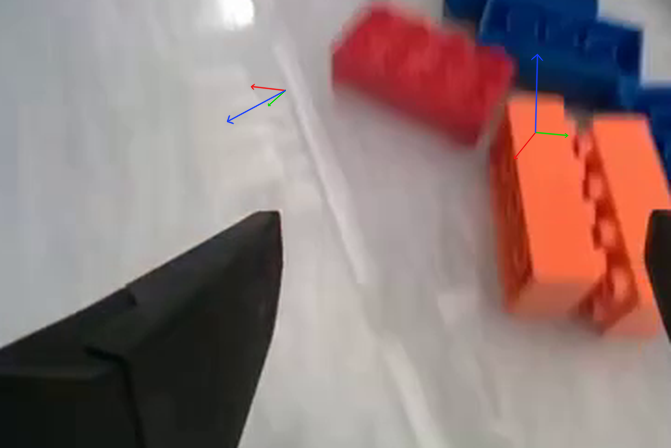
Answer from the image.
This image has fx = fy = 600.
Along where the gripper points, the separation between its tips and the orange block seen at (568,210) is 0.063 m.
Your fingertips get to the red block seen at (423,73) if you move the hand 0.001 m to the left, 0.002 m up and 0.117 m forward.
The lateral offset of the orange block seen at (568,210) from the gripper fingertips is 0.039 m to the right.
